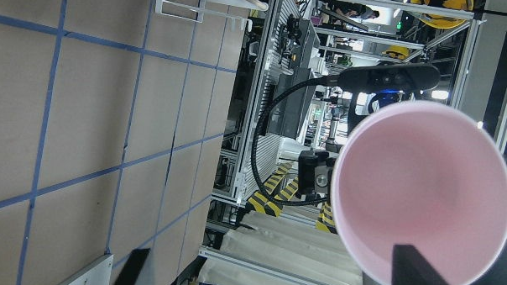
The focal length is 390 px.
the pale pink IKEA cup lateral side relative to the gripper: right
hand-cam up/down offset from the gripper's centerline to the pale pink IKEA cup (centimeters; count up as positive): 0.7
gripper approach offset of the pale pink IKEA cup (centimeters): 9.0
